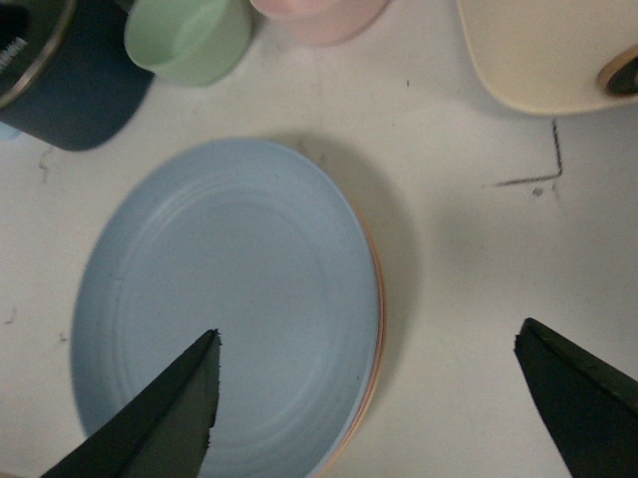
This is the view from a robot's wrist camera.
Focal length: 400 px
1. from the fingertips, is the blue plate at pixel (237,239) under 0.5 meters away
Write 1 for yes and 0 for no.
1
